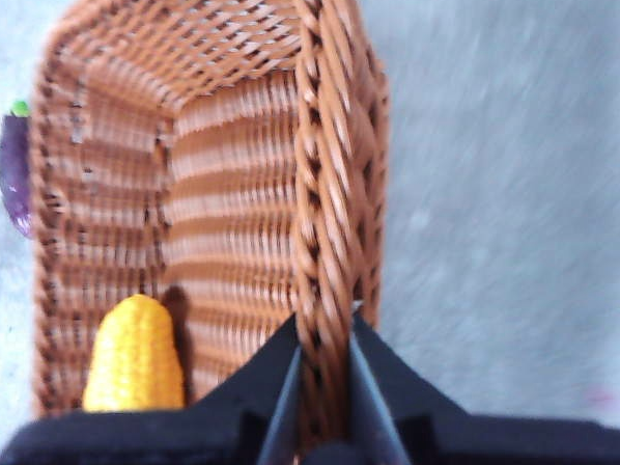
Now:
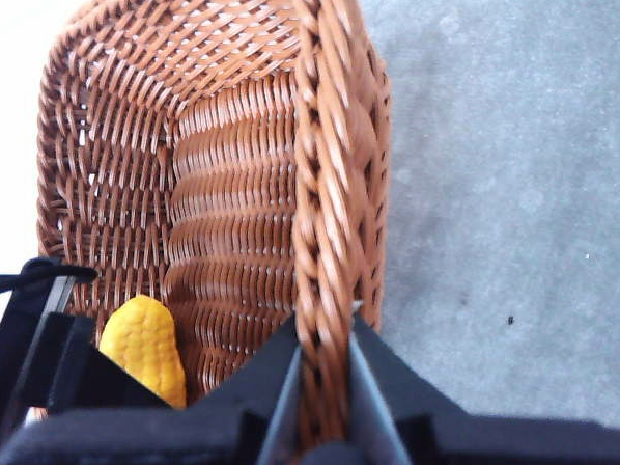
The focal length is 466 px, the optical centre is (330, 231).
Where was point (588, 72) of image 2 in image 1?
hidden
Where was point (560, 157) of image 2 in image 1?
hidden
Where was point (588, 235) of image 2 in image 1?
hidden
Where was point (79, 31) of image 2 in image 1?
moved
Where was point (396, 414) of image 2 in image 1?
on the gripper
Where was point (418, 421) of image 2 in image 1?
on the gripper
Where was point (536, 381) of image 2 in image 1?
hidden
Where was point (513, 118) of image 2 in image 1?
hidden
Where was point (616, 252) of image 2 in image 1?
hidden
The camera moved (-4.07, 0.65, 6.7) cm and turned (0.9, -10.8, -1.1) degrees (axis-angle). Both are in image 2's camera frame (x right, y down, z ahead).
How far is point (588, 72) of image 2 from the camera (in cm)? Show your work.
Same point in image 1: hidden, so can't triangulate
Depth ≈ 22.3 cm
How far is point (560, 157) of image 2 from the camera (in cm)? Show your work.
Same point in image 1: hidden, so can't triangulate
Depth ≈ 22.2 cm
